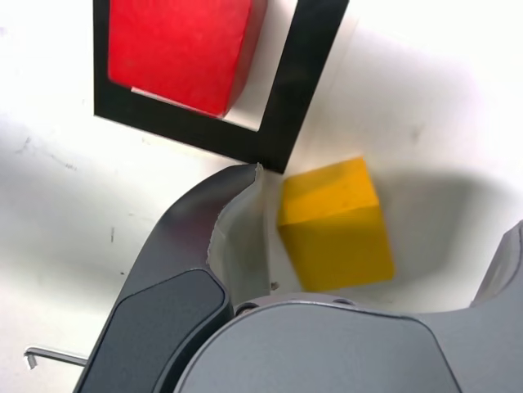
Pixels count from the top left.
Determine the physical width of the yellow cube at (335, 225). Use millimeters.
~39 millimeters

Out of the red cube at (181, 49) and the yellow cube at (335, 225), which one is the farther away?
The yellow cube

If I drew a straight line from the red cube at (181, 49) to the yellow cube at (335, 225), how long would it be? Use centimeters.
~8.2 centimeters

